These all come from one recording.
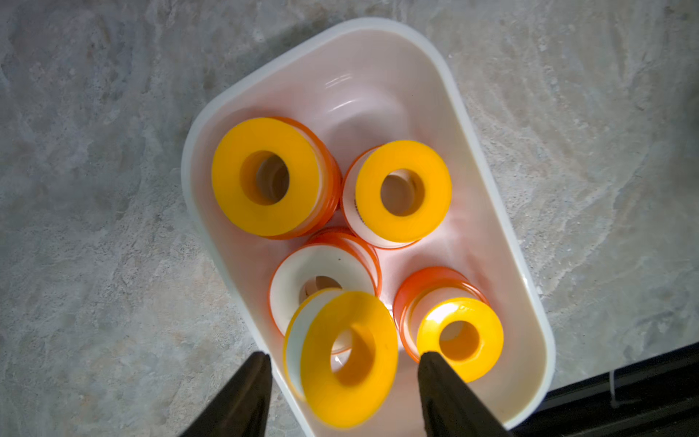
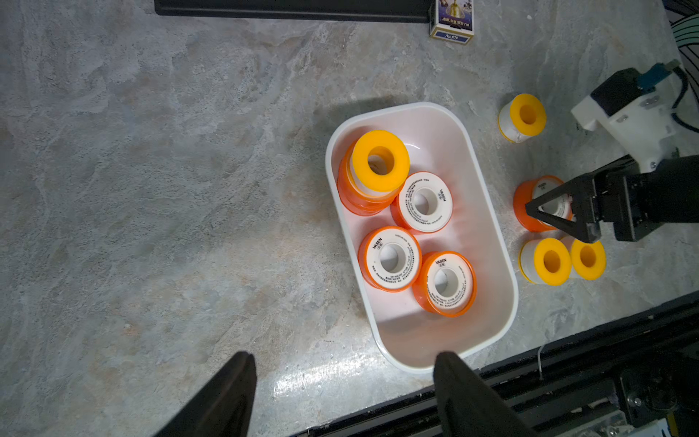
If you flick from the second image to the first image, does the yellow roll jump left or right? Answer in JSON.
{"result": "left"}

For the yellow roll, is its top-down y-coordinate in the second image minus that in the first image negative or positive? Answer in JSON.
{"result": "positive"}

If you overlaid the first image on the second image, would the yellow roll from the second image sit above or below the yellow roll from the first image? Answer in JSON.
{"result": "below"}

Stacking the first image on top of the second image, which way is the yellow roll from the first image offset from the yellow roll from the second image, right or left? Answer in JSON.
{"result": "left"}

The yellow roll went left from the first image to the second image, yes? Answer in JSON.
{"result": "no"}

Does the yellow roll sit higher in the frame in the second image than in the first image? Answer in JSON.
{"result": "no"}

